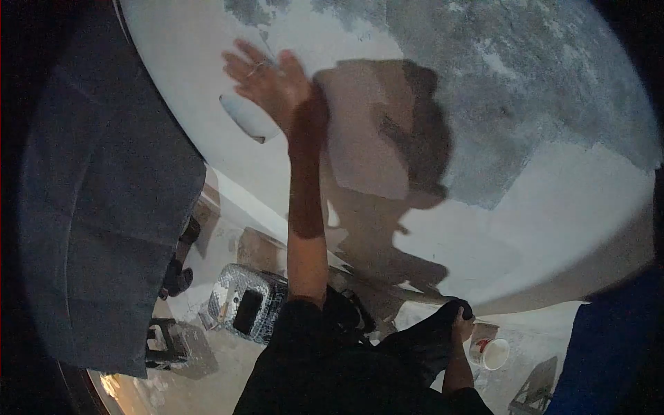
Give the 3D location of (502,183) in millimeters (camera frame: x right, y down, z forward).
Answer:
(185, -38, 195)

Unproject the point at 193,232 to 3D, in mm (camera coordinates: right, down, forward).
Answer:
(-1110, 117, 1283)

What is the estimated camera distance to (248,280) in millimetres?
739

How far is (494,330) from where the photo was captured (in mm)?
913

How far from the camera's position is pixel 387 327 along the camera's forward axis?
3.295 ft

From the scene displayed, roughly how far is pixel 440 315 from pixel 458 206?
1.822 ft

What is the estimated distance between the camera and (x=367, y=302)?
1.042 meters

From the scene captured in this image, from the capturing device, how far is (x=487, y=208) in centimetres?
24.0

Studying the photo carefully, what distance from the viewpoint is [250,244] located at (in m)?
1.242

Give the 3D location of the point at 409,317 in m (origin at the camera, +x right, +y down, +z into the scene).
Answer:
(0.354, 0.541, 1.013)

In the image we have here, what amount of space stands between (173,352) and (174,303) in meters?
0.381

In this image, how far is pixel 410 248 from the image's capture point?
0.448m

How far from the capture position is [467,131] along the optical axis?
0.169m

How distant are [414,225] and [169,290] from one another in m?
1.682

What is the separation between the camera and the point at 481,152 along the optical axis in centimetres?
18.1

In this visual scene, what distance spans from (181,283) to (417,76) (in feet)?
5.590

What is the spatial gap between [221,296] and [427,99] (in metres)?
0.890
